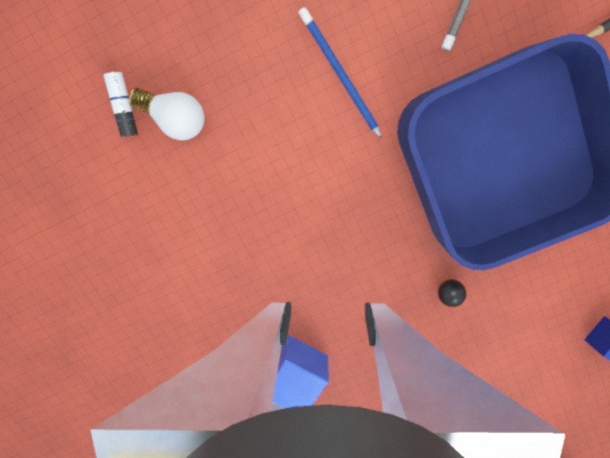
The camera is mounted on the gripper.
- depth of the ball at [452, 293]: 38 centimetres.
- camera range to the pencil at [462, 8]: 33 centimetres.
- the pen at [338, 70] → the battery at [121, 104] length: 18 centimetres.
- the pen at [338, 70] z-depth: 35 centimetres.
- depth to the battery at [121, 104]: 36 centimetres.
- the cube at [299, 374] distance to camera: 38 centimetres.
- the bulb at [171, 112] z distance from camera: 34 centimetres.
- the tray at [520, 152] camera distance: 36 centimetres.
